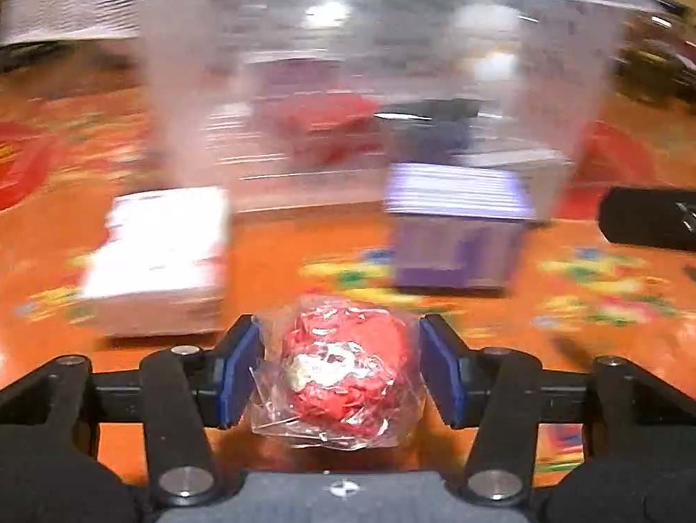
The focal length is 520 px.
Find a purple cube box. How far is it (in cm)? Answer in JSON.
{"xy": [462, 221], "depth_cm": 19.9}
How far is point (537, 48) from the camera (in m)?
0.233
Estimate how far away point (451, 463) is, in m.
0.152
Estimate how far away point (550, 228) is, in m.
0.263
